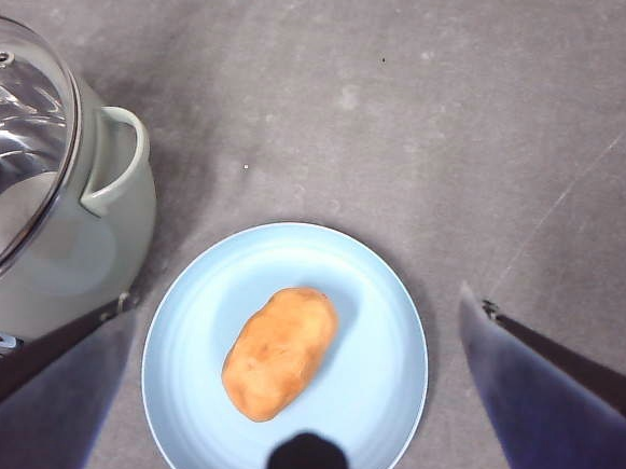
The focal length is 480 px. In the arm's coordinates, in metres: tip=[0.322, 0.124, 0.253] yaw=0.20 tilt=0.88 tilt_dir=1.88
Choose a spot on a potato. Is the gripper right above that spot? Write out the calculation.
Potato: at (275, 356)
Where the gripper would land: (336, 415)
Offset right in the image ≈ -0.036 m
Offset up in the image ≈ 0.028 m
Image right, in the arm's axes = (cos(yaw), sin(yaw)) = (cos(0.20), sin(0.20)) = (0.980, 0.199)
Image up, in the arm's axes = (-sin(yaw), cos(yaw)) = (-0.199, 0.980)
Move = offset right · image right + offset up · image up = -0.036 · (0.980, 0.199) + 0.028 · (-0.199, 0.980) = (-0.041, 0.020) m
Goal = tip + move = (0.322, 0.124) + (-0.041, 0.020) = (0.281, 0.144) m
Distance to move = √((-0.041)² + 0.020²) = 0.046 m
Lined up (within 0.02 m)? 0.046 ≥ 0.02, so no
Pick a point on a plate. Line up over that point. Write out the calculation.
Plate: at (363, 399)
Where the gripper would land: (336, 415)
Offset right in the image ≈ 0.019 m
Offset up in the image ≈ 0.009 m
Image right, in the arm's axes = (cos(yaw), sin(yaw)) = (cos(0.20), sin(0.20)) = (0.980, 0.199)
Image up, in the arm's axes = (-sin(yaw), cos(yaw)) = (-0.199, 0.980)
Move = offset right · image right + offset up · image up = 0.019 · (0.980, 0.199) + 0.009 · (-0.199, 0.980) = (0.017, 0.013) m
Goal = tip + move = (0.322, 0.124) + (0.017, 0.013) = (0.339, 0.137) m
Distance to move = √(0.017² + 0.013²) = 0.021 m
Lined up before the move (within 0.02 m)? 0.021 ≥ 0.02, so no
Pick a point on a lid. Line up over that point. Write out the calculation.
Lid: at (9, 86)
Where the gripper would land: (336, 415)
Offset right in the image ≈ -0.237 m
Offset up in the image ≈ 0.219 m
Image right, in the arm's axes = (cos(yaw), sin(yaw)) = (cos(0.20), sin(0.20)) = (0.980, 0.199)
Image up, in the arm's axes = (-sin(yaw), cos(yaw)) = (-0.199, 0.980)
Move = offset right · image right + offset up · image up = -0.237 · (0.980, 0.199) + 0.219 · (-0.199, 0.980) = (-0.276, 0.167) m
Goal = tip + move = (0.322, 0.124) + (-0.276, 0.167) = (0.046, 0.291) m
Distance to move = √((-0.276)² + 0.167²) = 0.323 m
Lined up before the move (within 0.02 m)? 0.323 ≥ 0.02, so no
